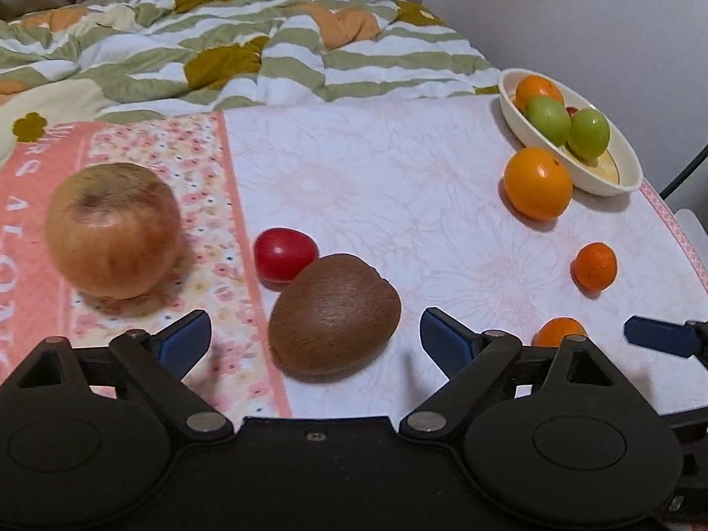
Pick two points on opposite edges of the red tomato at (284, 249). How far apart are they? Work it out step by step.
True span ≈ 3.2 cm
Endpoints: (257, 273), (304, 233)
Apparent span = √((304 − 257)² + (273 − 233)²) = 62 px
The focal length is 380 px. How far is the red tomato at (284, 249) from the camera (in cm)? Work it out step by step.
Distance = focal length × true span / apparent span = 380 × 3.2 / 62 = 19.6 cm
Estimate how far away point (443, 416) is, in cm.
6.3
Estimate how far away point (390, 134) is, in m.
0.297
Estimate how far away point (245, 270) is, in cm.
20.4
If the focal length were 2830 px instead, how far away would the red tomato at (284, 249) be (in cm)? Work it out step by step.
Distance = focal length × true span / apparent span = 2830 × 3.2 / 62 = 146.1 cm
